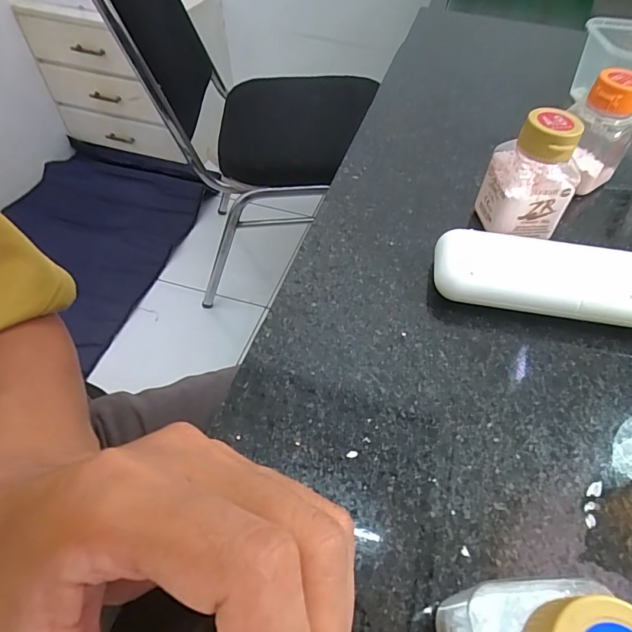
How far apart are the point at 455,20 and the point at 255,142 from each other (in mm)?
977

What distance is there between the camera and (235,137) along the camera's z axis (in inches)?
53.94

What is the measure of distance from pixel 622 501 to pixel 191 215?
1401 millimetres

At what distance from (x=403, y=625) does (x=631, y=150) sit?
1.365 feet

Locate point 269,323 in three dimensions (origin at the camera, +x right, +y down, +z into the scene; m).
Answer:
(-0.023, 0.003, 0.223)

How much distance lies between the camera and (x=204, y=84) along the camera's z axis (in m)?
1.047

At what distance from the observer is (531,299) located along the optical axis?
21.3 centimetres

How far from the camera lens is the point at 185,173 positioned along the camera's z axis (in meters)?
1.450

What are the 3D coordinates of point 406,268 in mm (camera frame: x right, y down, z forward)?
(53, -28, 248)

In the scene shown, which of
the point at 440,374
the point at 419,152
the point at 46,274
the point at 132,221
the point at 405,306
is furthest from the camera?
the point at 132,221

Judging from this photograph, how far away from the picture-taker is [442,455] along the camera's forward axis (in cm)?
18.4

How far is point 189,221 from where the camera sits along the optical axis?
1405 mm

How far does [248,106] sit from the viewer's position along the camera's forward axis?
125.6cm

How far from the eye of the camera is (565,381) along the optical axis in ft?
0.667

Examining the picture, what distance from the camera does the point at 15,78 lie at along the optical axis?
1.342 meters

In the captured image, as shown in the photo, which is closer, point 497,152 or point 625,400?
point 625,400

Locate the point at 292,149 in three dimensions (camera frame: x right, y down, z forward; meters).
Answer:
(-0.071, -0.527, 1.346)

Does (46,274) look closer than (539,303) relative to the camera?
No

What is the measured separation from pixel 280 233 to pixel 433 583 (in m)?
1.264

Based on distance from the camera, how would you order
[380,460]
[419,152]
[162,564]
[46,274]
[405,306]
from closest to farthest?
[162,564]
[380,460]
[405,306]
[46,274]
[419,152]

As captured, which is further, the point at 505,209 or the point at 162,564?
the point at 505,209

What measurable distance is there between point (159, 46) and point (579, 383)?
1080 millimetres

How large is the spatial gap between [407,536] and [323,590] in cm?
7.8
